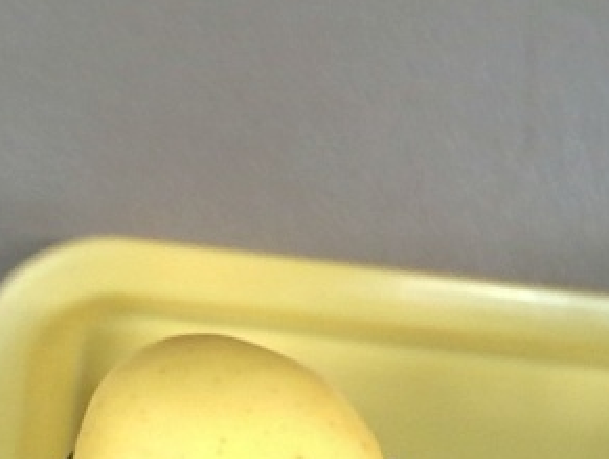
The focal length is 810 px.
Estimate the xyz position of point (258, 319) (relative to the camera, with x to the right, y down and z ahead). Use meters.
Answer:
(-0.013, 0.026, 0.233)

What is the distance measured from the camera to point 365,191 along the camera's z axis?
0.240m

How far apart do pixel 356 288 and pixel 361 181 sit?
3.5 centimetres

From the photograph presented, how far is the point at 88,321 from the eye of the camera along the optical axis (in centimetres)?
22.8

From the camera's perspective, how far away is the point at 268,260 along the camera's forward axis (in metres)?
0.225

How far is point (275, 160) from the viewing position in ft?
0.774

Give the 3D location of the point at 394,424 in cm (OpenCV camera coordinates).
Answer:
(2.7, 5.8, 24.4)

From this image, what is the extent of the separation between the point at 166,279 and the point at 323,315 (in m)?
0.045

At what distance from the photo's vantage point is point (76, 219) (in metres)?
0.233

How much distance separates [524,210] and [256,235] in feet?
0.264

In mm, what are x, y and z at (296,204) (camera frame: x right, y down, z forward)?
(-3, -7, 238)

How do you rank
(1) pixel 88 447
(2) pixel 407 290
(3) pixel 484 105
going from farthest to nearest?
(3) pixel 484 105 → (2) pixel 407 290 → (1) pixel 88 447

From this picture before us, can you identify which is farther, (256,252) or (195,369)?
(256,252)

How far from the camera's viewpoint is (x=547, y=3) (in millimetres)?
243

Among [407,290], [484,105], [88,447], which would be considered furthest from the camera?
[484,105]

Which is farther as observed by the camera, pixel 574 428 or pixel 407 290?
pixel 574 428

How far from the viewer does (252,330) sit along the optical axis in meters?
0.237

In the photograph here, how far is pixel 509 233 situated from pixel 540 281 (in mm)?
17

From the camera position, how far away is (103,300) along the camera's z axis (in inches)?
8.94

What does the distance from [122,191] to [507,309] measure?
0.113 meters

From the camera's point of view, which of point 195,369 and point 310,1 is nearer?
point 195,369

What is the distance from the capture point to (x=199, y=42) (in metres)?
0.232

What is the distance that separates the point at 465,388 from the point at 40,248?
13.2 centimetres
